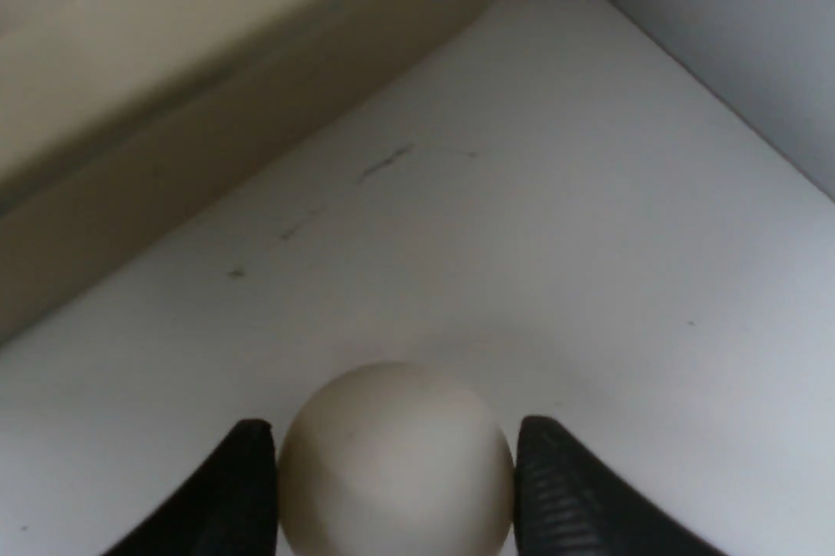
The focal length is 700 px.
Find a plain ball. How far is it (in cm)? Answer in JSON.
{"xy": [396, 468], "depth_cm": 10.8}
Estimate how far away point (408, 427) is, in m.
0.11
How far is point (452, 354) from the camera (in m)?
0.15
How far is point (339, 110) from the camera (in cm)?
16.0
